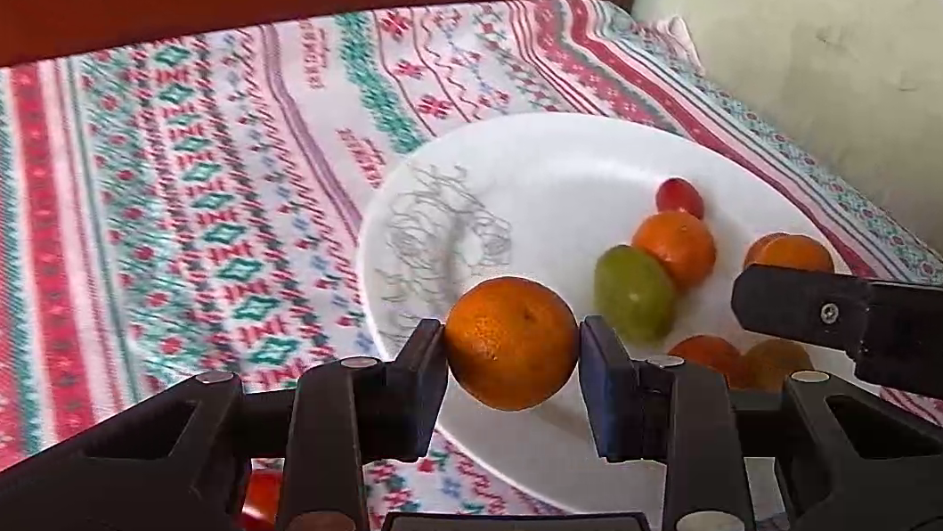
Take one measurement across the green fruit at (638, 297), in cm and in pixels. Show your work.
Physical size ≈ 3.5 cm
Endpoints: (599, 258), (671, 330)
Apparent size = √((671 − 599)² + (330 − 258)²) = 102 px
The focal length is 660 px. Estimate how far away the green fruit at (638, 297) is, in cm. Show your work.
Distance = focal length × physical size / apparent size = 660 × 3.5 / 102 = 22.6 cm
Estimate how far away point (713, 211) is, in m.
0.29
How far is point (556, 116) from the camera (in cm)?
31.2
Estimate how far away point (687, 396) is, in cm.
9.2
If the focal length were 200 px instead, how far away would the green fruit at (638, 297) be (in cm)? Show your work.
Distance = focal length × physical size / apparent size = 200 × 3.5 / 102 = 6.9 cm
